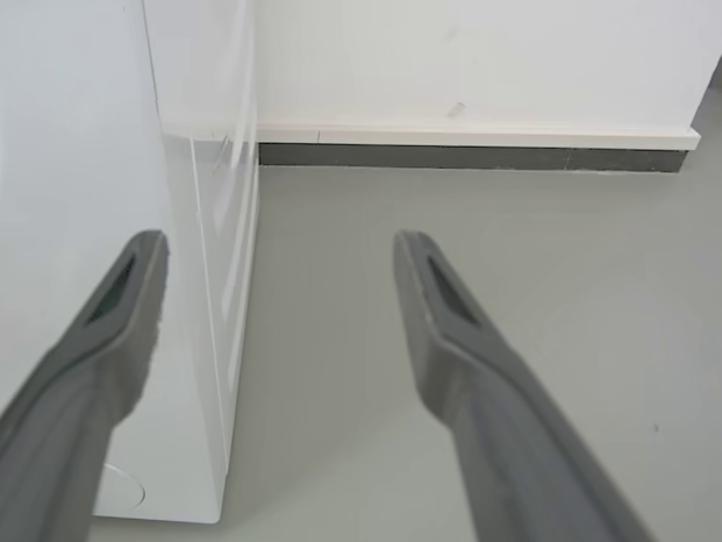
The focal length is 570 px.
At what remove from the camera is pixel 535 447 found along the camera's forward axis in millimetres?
76

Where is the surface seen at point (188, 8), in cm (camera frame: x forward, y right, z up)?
(27.3, -8.7, 13.4)

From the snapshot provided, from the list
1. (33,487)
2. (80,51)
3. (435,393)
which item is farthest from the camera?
(80,51)

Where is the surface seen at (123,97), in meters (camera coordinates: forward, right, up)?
(0.216, -0.096, 0.070)

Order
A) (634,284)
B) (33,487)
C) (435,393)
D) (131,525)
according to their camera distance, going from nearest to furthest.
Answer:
1. (33,487)
2. (435,393)
3. (131,525)
4. (634,284)

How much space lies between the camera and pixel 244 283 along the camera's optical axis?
645 millimetres

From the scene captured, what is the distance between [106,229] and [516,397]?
0.772ft

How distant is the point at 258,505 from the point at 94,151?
41.3 cm

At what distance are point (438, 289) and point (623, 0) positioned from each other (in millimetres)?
865

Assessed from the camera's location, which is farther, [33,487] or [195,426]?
[195,426]

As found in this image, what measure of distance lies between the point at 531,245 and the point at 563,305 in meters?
0.113

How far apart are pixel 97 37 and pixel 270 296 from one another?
0.555 meters

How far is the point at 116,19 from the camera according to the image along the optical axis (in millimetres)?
194

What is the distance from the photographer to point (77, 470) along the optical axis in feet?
0.224

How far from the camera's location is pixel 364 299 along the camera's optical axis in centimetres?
74.9

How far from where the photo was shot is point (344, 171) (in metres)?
0.954

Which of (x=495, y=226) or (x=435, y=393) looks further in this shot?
(x=495, y=226)

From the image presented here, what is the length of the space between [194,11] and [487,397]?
28.4cm

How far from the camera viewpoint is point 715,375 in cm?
70.5

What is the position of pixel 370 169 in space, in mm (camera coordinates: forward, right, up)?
(963, 14, 171)

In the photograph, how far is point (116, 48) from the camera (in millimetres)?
202

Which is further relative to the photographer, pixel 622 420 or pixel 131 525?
pixel 622 420

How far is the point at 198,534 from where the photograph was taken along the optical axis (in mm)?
518
